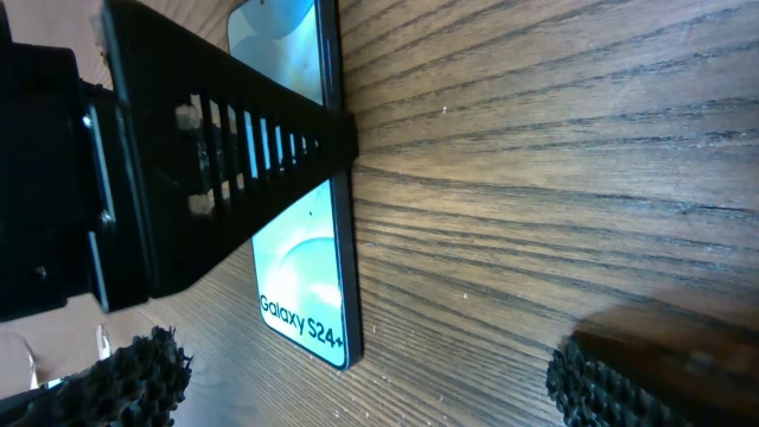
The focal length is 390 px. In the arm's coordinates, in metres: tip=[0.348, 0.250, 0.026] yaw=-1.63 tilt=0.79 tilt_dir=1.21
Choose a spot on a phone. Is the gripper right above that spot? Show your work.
Phone: pixel (280, 31)
Going straight down, the gripper lands at: (457, 305)
Offset right in the image ≈ -0.086 m
Offset up in the image ≈ 0.092 m
Image right, in the arm's axes = (cos(yaw), sin(yaw)) = (cos(-1.63), sin(-1.63)) = (-0.059, -0.998)
Image up, in the arm's axes = (-sin(yaw), cos(yaw)) = (0.998, -0.059)
Move = offset right * image right + offset up * image up = -0.086 * (-0.059, -0.998) + 0.092 * (0.998, -0.059) = (0.097, 0.080) m
Goal = tip + move = (0.348, 0.250) + (0.097, 0.080) = (0.445, 0.330) m
Distance to move = sqrt(0.097^2 + 0.080^2) = 0.126 m
Lined up (within 0.02 m)? 0.126 >= 0.02, so no
